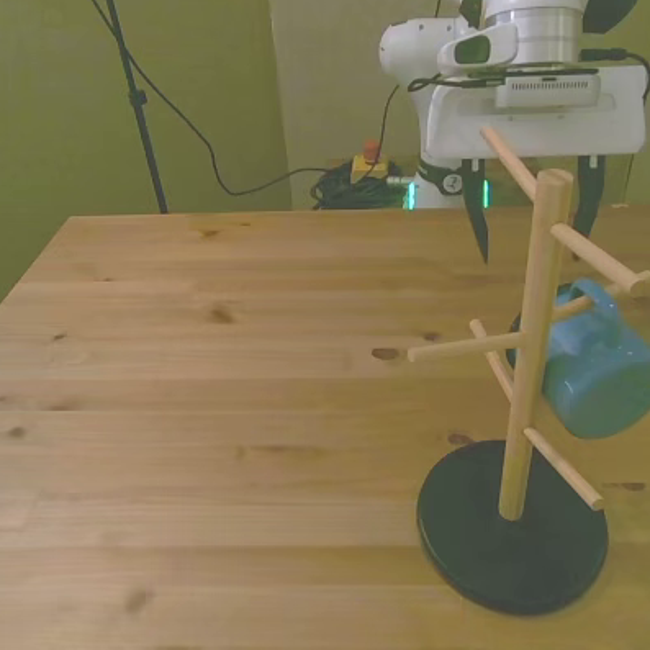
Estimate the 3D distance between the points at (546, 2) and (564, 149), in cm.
12.8
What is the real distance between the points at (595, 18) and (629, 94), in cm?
11.6
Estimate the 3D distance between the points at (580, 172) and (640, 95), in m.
0.08
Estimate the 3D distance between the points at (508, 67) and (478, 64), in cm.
2.6
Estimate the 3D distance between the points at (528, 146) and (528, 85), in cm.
5.4
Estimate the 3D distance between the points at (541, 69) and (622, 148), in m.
0.10
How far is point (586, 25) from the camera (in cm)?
65.2
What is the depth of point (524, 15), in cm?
54.8
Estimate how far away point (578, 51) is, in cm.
56.3
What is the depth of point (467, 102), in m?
0.59
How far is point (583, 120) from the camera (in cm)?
58.0
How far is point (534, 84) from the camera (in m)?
0.57
